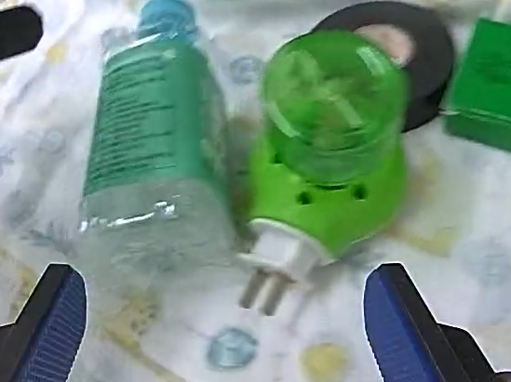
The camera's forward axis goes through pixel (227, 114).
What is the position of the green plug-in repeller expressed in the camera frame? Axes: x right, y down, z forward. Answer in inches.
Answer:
[1.2, 0.4, 6.8]
